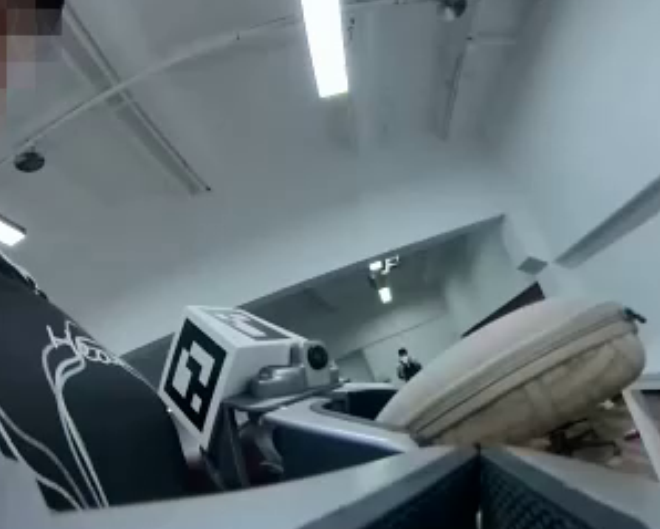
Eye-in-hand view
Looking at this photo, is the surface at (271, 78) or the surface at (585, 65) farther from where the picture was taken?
the surface at (271, 78)
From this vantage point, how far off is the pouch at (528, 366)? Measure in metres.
0.11 m
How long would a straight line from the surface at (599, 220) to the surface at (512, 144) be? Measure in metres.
1.17 m
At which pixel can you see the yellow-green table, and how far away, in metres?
not in frame
